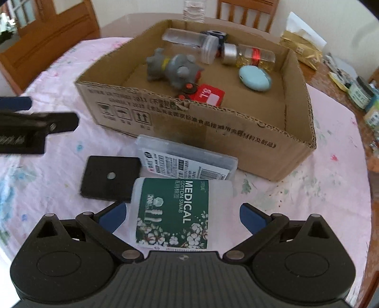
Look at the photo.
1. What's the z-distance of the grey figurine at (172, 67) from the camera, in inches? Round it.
8 in.
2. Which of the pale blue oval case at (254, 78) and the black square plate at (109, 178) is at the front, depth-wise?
The black square plate.
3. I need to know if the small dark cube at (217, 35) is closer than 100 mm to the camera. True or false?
False.
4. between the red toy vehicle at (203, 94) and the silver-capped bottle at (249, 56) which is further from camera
The silver-capped bottle.
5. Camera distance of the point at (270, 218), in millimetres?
89 mm.
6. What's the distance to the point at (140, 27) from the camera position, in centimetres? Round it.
41 cm.
